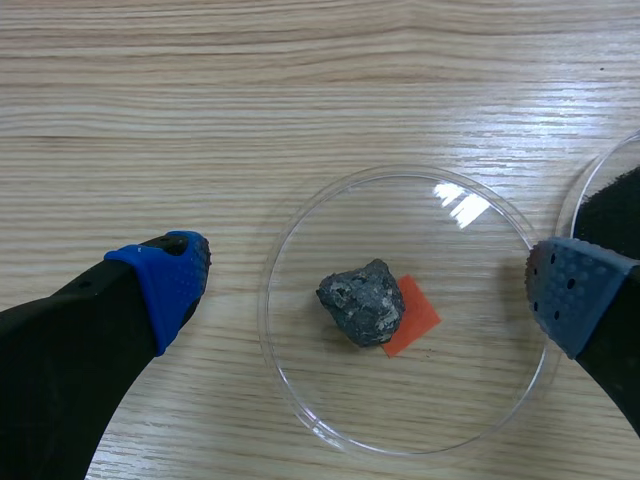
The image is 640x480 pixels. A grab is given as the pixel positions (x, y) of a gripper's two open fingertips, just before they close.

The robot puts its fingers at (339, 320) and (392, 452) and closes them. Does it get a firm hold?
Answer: No

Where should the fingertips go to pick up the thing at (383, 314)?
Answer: [[291, 272], [432, 333]]

